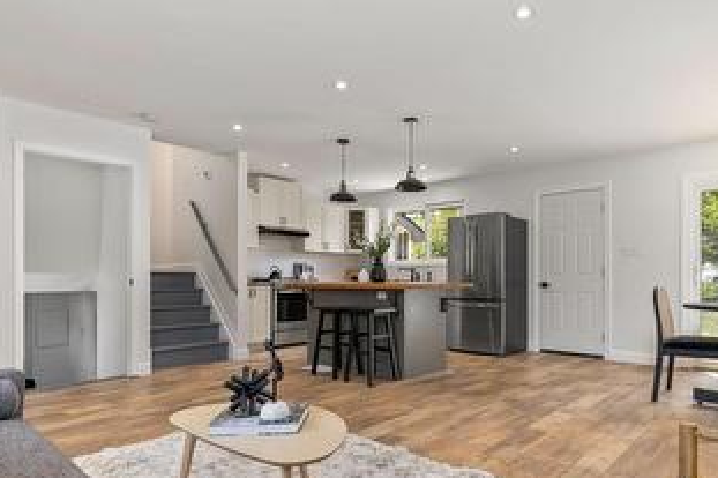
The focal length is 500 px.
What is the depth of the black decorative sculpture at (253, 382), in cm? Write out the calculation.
Endpoints: (229, 412), (282, 361)
Real size ~ 29.2 cm
Size in the image = sqrt((282 - 229)**2 + (412 - 361)**2) = 74 px
Distance = focal length * real size / size in the image = 500 * 29.2 / 74 = 197.3 cm
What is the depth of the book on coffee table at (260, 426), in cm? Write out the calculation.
Endpoints: (209, 427), (306, 417)
Real size ~ 35.8 cm
Size in the image = sqrt((306 - 209)**2 + (427 - 417)**2) = 98 px
Distance = focal length * real size / size in the image = 500 * 35.8 / 98 = 182.7 cm
